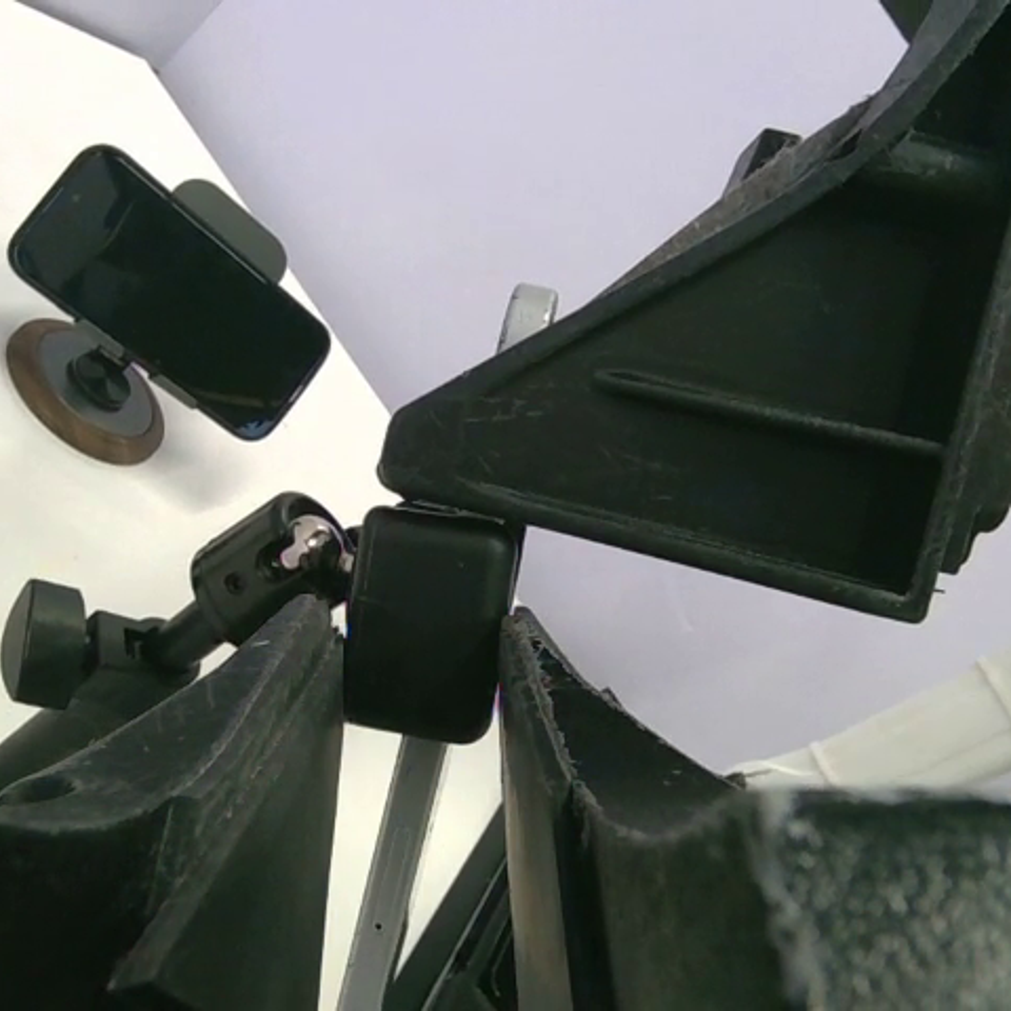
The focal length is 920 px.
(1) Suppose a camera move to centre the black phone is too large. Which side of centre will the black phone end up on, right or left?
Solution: Right.
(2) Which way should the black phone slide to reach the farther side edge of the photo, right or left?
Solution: Right.
